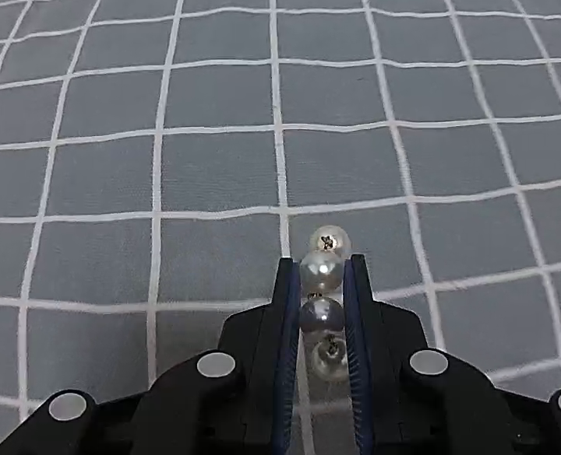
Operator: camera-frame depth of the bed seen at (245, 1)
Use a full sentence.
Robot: Measured from the camera, the bed seen at (245, 1) is 23.1cm away.
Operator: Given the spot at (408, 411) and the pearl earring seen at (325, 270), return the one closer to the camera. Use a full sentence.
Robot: Comparing the spot at (408, 411) with the pearl earring seen at (325, 270), the nearer to the camera is the spot at (408, 411).
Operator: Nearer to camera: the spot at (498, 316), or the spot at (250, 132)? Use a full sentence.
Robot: In the comparison between the spot at (498, 316) and the spot at (250, 132), the closer to the camera is the spot at (498, 316).
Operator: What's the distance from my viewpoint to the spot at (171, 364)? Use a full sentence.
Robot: Along the camera's viewing axis, the spot at (171, 364) is 15.4cm out.
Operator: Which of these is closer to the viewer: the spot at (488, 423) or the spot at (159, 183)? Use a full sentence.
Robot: In the comparison between the spot at (488, 423) and the spot at (159, 183), the closer to the camera is the spot at (488, 423).
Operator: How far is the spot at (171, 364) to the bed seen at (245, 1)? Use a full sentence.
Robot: The spot at (171, 364) and the bed seen at (245, 1) are 18.2cm apart.
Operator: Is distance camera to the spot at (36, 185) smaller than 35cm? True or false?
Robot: True
